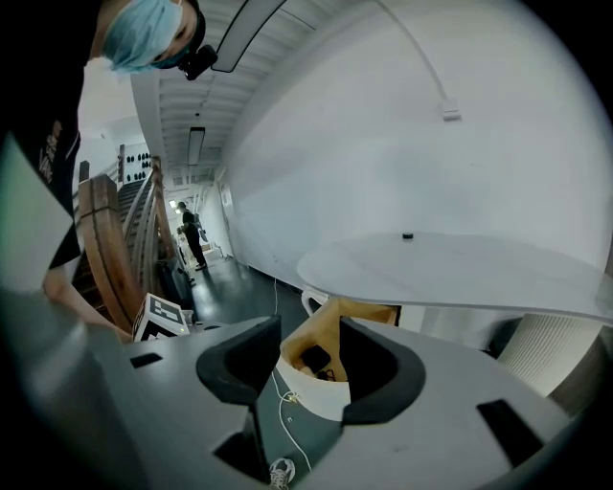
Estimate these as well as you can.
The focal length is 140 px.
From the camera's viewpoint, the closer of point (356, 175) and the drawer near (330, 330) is the drawer near (330, 330).
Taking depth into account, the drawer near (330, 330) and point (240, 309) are 1.4 m apart.
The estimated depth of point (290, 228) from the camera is 1.4 m.
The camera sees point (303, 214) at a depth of 1.2 m.
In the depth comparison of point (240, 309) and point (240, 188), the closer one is point (240, 309).
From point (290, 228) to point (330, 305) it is 1.0 m.
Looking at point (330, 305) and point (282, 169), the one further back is point (282, 169).
